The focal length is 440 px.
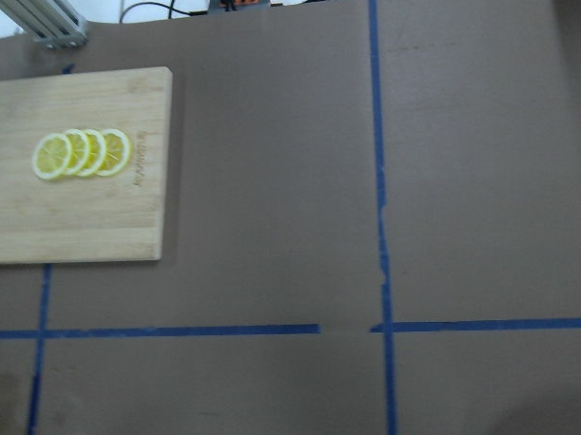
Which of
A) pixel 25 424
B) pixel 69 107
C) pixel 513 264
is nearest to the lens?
pixel 513 264

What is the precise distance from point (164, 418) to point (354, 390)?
20.5 cm

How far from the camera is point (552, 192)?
46.9 centimetres

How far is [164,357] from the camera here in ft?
1.60

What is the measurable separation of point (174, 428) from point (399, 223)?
329 mm

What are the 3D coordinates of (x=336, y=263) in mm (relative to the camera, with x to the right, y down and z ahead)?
(50, 51, 485)

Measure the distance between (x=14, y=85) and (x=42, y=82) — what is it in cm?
3.9

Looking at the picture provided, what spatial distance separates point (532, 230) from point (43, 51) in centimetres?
64.8

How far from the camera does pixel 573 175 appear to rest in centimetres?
47.0

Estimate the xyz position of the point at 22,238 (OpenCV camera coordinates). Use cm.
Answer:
(-31.8, 2.5, 52.2)

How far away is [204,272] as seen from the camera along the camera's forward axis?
502 millimetres

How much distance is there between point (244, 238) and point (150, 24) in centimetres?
31.9

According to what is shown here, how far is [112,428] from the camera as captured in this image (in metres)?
0.48

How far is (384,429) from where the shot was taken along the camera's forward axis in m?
0.44

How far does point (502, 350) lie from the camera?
0.44 metres

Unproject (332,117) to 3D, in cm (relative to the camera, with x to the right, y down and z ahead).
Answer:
(5.0, -11.9, 52.1)

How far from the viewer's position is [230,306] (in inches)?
19.30

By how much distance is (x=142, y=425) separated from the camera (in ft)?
1.56

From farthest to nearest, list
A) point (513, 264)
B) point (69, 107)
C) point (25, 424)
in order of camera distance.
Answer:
point (69, 107) → point (25, 424) → point (513, 264)

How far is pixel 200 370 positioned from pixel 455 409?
268 millimetres

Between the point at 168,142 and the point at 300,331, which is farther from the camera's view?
the point at 168,142
